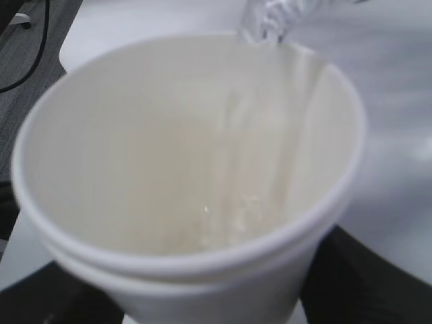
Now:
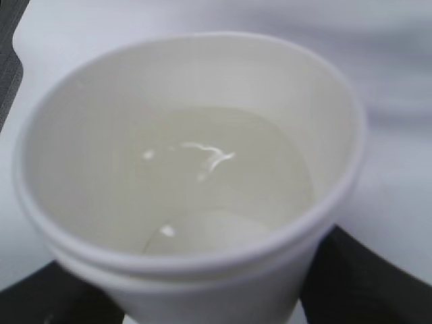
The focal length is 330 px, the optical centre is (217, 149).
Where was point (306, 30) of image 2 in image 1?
[334, 23]
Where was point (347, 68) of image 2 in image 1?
[380, 53]
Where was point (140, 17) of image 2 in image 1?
[173, 25]
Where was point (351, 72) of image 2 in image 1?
[383, 57]
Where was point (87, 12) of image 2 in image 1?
[124, 26]
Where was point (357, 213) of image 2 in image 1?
[399, 189]
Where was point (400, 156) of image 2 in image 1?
out of view
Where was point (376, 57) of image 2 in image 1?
[409, 40]
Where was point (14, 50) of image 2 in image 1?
[61, 63]
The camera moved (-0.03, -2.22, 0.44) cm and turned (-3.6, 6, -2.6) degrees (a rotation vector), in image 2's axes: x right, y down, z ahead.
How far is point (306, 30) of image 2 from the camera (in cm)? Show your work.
Same point in image 1: (334, 23)
Lens distortion: small
Corrected for the turn = (334, 23) rotated by (3.6, -6, 2.6) degrees = (305, 8)
Shift in y = 8 − 30 = -22 px
Pixels from centre = 8 − 149 = -141 px
Depth = (focal length × move down − pixels from centre × move ahead) / shift = (330 × (-2.22) − (-141) × 0.44) / (-22) = (-732.6 − (-62.04)) / (-22) = -670.56 / (-22) = 30.5 cm
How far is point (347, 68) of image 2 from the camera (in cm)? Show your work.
Same point in image 1: (380, 53)
Lens distortion: small
Corrected for the turn = (380, 53) rotated by (3.6, -6, 2.6) degrees = (346, 42)
Shift in y = 42 − 68 = -26 px
Pixels from centre = 42 − 149 = -107 px
Depth = (focal length × move down − pixels from centre × move ahead) / shift = (330 × (-2.22) − (-107) × 0.44) / (-26) = (-732.6 − (-47.08)) / (-26) = -685.52 / (-26) = 26.4 cm
